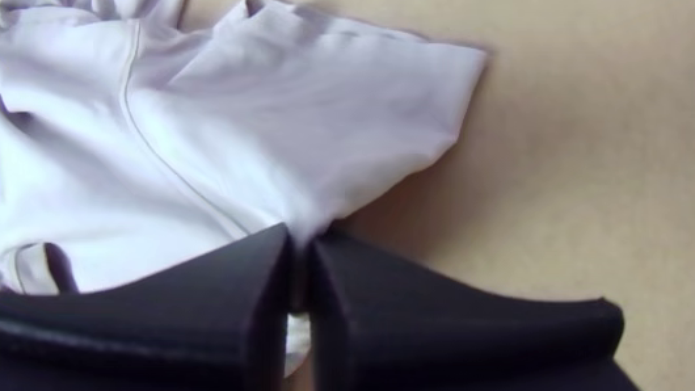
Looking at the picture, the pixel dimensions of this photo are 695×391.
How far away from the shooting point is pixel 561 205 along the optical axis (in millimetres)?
185

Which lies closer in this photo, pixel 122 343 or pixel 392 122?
pixel 122 343

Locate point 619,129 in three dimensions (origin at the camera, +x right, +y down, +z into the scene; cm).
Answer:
(13.0, -2.5, 18.5)

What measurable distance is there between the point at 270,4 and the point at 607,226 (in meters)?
0.212

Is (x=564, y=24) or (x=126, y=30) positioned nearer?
(x=564, y=24)

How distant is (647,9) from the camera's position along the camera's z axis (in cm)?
19.2

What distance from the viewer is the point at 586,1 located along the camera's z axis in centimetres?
20.4

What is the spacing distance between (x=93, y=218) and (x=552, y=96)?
245 mm

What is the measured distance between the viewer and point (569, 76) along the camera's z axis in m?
0.198

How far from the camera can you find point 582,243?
17.8 cm

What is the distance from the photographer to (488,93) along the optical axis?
0.682ft

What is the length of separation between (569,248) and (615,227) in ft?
0.078

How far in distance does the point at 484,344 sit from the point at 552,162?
6.79 inches

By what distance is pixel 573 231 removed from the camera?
7.12 inches

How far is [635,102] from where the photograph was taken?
0.185 metres

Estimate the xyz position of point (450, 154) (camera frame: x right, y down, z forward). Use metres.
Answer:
(0.048, -0.018, 0.206)

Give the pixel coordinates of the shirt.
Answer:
[198,120]
